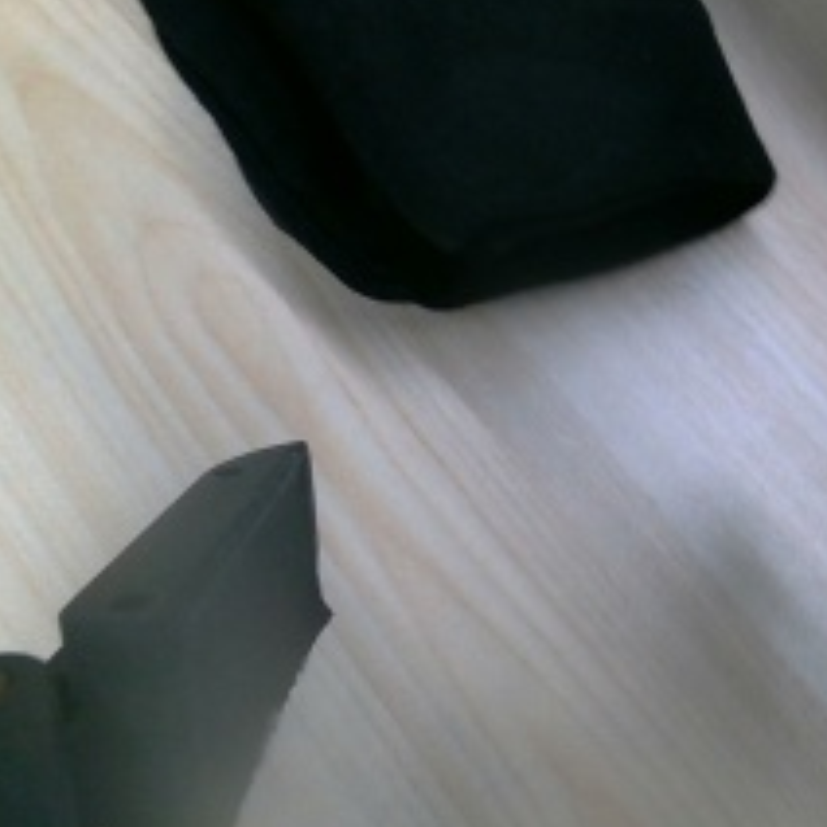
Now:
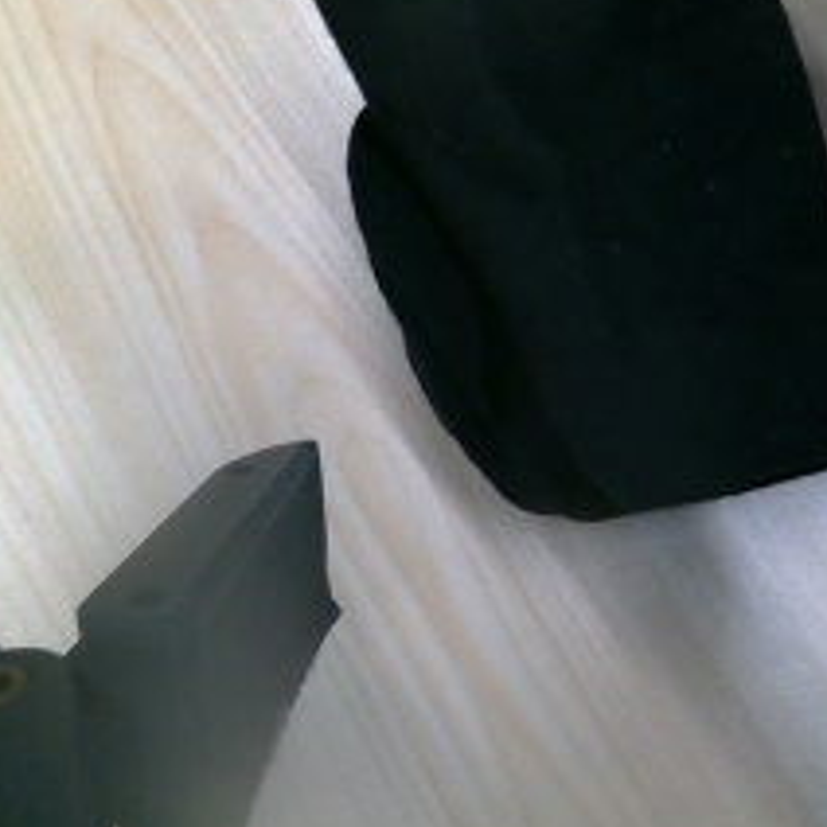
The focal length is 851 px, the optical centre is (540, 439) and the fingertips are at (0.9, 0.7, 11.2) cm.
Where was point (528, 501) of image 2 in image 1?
[374, 289]
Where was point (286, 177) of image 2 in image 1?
[106, 21]
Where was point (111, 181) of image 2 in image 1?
out of view
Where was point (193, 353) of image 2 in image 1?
[26, 211]
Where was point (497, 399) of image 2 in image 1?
[328, 184]
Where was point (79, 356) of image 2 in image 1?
out of view
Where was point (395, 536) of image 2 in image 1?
[261, 372]
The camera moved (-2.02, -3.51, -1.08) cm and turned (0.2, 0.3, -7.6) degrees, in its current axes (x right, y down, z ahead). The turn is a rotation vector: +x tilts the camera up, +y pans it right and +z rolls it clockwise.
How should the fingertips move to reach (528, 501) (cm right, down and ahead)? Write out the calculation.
Match in image 1: (374, 289)
Lens distortion: small
With the camera's turn undone = (374, 289) rotated by (-0.2, -0.3, 7.6) degrees = (391, 271)
Parallax in y = 271 - 501 = -230 px
Pixels from centre = 271 - 439 = -168 px
Depth = (focal length × move down - pixels from centre × move ahead) / parallax = (851 × (-3.51) - (-168) × (-1.08)) / (-230) = (-2987.01 - 181.44) / (-230) = -3168.45 / (-230) = 13.8 cm
Right of the camera = (x - centre x) × depth / focal length = (528 - 540) × 13.8 / 851 = -0.2 cm
Down from the camera = (y - centre y) × depth / focal length = (501 - 439) × 13.8 / 851 = 1.0 cm
From the fingertips = (right, down, depth) - fingertips = (-0.2, 1.0, 13.8) - (0.9, 0.7, 11.2) = (-1.1, 0.3, 2.6) cm
Between the fingers? no
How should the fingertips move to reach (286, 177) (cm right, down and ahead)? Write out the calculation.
Match in image 1: (106, 21)
Lens distortion: small
With the camera's turn undone = (106, 21) rotated by (-0.2, -0.3, 7.6) degrees = (160, -30)
Parallax in y = -30 - 177 = -207 px
Pixels from centre = -30 - 439 = -469 px
Depth = (focal length × move down - pixels from centre × move ahead) / parallax = (851 × (-3.51) - (-469) × (-1.08)) / (-207) = (-2987.01 - 506.52) / (-207) = -3493.53 / (-207) = 16.9 cm
Right of the camera = (x - centre x) × depth / focal length = (286 - 540) × 16.9 / 851 = -5.0 cm
Down from the camera = (y - centre y) × depth / focal length = (177 - 439) × 16.9 / 851 = -5.2 cm
From the fingertips = (right, down, depth) - fingertips = (-5.0, -5.2, 16.9) - (0.9, 0.7, 11.2) = (-5.9, -5.9, 5.7) cm
Between the fingers? no
